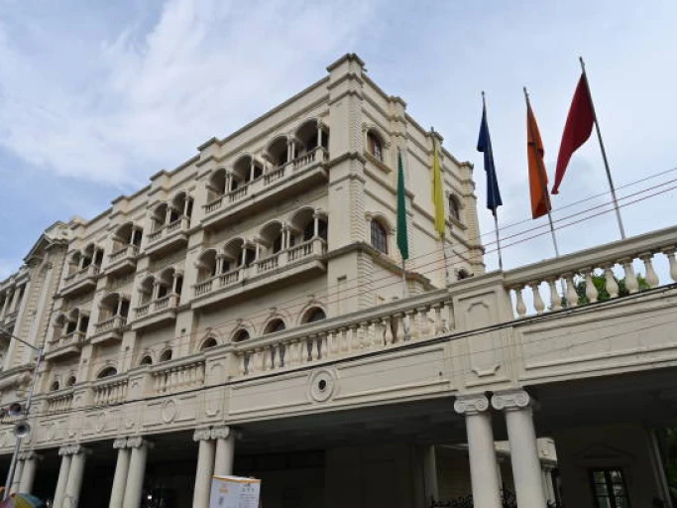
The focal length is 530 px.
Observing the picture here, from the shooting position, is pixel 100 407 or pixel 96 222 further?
pixel 96 222

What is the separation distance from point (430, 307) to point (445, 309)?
12.5 inches

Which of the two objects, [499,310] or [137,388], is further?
[137,388]

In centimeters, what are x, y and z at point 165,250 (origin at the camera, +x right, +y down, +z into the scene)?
(-854, -17, 2606)

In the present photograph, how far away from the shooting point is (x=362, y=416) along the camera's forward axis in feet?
35.7

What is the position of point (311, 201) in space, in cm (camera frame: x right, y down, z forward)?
(-104, -201, 2061)

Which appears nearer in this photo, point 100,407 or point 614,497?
point 614,497

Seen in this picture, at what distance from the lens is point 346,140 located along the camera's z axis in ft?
65.7

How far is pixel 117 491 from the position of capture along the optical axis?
46.4 feet

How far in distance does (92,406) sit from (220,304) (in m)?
6.43

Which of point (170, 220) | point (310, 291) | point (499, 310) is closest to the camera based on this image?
point (499, 310)

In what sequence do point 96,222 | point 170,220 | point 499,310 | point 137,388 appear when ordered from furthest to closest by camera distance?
point 96,222 > point 170,220 > point 137,388 > point 499,310

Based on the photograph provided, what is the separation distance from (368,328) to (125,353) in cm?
1841

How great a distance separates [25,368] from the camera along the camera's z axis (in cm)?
3003

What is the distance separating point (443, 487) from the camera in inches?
696

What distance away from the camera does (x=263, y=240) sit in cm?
2166

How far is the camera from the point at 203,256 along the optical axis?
23859 millimetres

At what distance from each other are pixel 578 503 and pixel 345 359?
6.71 m

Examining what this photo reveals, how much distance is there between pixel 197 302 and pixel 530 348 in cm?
1627

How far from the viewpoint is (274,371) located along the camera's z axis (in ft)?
38.6

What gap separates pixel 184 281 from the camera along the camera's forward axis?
23748mm

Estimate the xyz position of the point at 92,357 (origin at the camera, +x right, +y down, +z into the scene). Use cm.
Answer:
(-1278, 538, 2745)

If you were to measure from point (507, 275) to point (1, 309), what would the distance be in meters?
41.9
